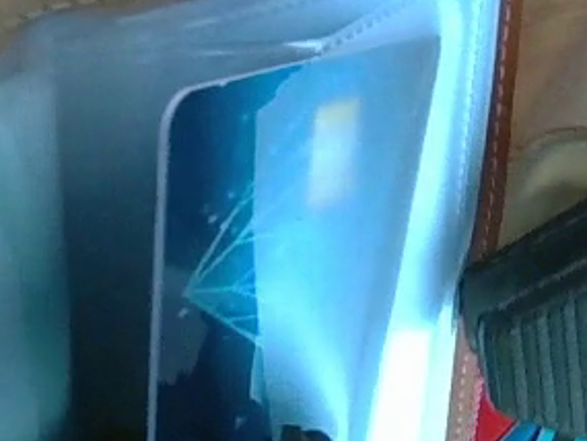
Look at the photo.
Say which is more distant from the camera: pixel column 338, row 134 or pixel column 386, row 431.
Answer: The more distant is pixel column 386, row 431.
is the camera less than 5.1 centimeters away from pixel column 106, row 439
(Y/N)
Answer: N
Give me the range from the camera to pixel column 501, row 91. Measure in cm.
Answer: Roughly 12.7 centimeters.
